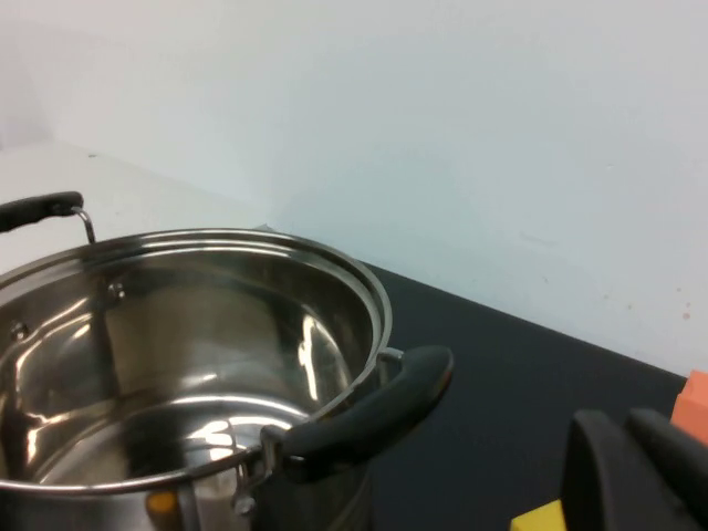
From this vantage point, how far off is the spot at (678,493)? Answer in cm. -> 9.3 cm
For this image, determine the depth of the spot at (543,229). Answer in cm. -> 54.4 cm
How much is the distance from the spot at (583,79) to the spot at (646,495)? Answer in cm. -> 44.2 cm
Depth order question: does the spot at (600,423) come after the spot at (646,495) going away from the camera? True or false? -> true
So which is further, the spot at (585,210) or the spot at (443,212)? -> the spot at (443,212)
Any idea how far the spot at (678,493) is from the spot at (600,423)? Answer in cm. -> 1.8 cm
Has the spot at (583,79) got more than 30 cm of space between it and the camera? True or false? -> true
